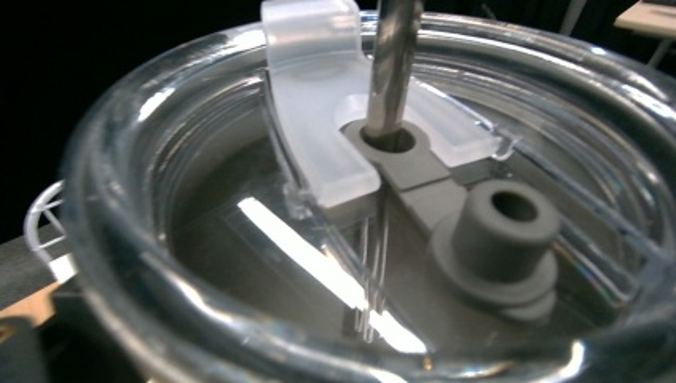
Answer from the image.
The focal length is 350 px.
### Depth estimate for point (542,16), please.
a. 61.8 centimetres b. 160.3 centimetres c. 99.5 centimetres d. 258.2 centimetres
b.

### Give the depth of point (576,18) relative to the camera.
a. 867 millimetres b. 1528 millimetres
b.

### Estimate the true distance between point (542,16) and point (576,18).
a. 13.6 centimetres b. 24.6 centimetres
a.

